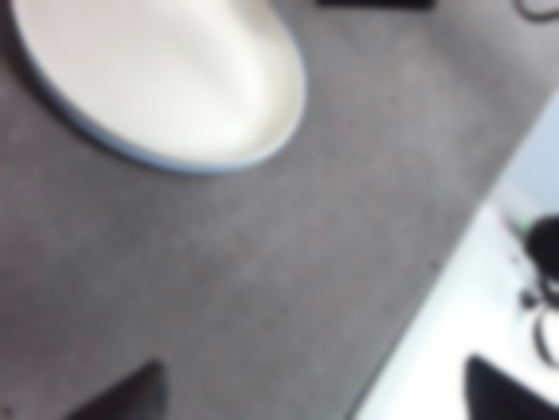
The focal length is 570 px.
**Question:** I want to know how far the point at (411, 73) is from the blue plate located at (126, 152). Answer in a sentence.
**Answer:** I'd say 0.308 m.

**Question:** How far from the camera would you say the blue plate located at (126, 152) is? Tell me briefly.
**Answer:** Depth: 0.375 m.

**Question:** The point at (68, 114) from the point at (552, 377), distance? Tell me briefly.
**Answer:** Around 0.428 m, point to point.

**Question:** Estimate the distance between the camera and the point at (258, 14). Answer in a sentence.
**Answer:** Its depth is about 0.479 m.

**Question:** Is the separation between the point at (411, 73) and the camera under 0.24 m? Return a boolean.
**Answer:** False

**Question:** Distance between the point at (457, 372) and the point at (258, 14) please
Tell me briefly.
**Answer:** About 0.329 m.

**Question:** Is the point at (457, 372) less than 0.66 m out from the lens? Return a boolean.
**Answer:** True

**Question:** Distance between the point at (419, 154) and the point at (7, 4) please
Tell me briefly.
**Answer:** Just about 0.337 m.

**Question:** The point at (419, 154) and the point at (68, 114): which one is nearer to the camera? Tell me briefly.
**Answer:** The point at (68, 114).

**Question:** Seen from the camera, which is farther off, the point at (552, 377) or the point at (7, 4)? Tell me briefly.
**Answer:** Farther: the point at (552, 377)

